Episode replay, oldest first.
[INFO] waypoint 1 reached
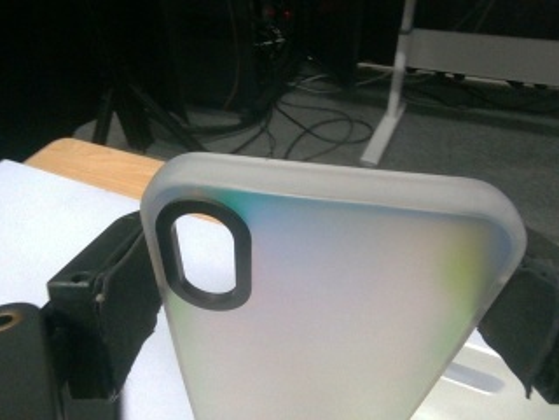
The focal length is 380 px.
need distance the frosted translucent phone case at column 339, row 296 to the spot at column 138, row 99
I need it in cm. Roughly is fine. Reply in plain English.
Best guess: 160 centimetres.

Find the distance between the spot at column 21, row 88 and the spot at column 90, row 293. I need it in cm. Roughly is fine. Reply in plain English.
About 151 centimetres.

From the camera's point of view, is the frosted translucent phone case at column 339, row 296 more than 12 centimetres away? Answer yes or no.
No

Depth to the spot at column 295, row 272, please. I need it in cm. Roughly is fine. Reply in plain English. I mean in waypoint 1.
Its depth is about 7 centimetres.

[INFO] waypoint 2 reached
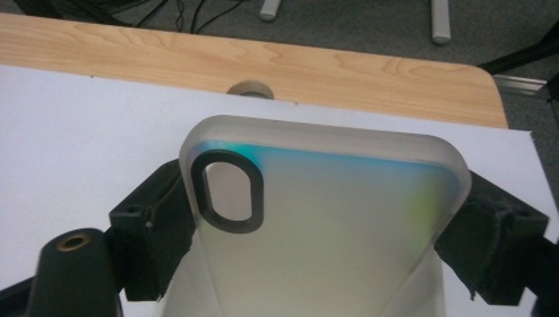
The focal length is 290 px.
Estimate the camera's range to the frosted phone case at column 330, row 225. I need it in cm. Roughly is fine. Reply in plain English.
Depth: 8 centimetres.

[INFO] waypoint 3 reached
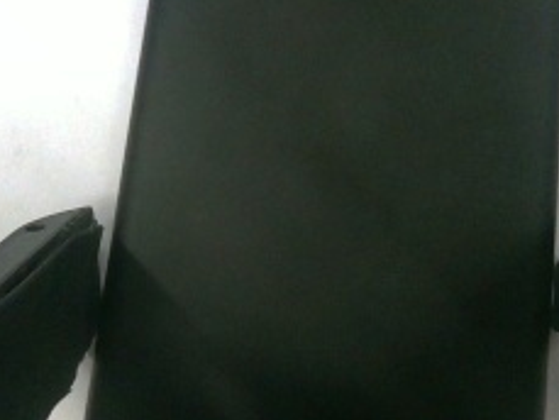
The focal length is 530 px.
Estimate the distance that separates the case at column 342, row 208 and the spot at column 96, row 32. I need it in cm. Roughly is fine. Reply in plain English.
About 6 centimetres.

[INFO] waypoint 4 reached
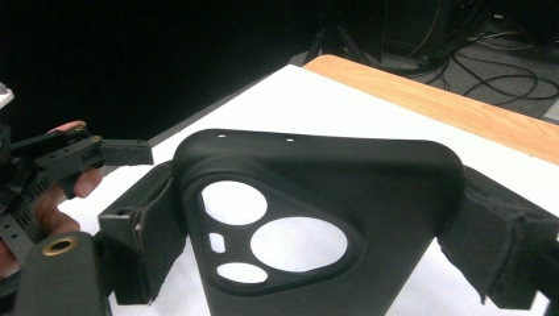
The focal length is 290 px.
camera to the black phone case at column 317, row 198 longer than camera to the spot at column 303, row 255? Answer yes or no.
No

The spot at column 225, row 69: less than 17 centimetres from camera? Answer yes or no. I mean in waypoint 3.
Yes

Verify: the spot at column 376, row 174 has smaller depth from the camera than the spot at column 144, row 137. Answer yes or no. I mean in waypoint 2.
Yes

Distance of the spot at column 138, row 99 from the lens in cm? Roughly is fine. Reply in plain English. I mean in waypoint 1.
I'd estimate 150 centimetres.

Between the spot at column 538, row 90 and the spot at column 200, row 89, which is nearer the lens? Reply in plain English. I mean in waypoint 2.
the spot at column 200, row 89

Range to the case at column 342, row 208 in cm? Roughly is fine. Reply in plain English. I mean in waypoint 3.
Its depth is about 8 centimetres.

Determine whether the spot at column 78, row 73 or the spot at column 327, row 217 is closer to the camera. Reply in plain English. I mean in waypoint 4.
The spot at column 327, row 217 is nearer the lens.

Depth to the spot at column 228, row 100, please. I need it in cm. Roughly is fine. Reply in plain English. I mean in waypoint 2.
26 centimetres from the camera.

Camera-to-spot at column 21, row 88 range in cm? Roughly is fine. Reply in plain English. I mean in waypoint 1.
The spot at column 21, row 88 sits about 125 centimetres away.

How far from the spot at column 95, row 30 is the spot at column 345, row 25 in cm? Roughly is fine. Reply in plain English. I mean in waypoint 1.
approx 94 centimetres

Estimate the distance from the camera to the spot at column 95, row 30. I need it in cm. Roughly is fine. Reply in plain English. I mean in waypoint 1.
Roughly 129 centimetres from the viewpoint.

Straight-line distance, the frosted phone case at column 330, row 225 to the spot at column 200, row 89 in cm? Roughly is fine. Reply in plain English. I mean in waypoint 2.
Somewhere around 26 centimetres.

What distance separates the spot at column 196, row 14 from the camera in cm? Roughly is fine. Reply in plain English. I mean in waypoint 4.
Roughly 111 centimetres from the viewpoint.

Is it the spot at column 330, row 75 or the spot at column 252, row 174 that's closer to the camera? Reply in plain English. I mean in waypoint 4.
Should be the spot at column 252, row 174.

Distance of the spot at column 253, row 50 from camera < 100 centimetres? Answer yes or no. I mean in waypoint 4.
No

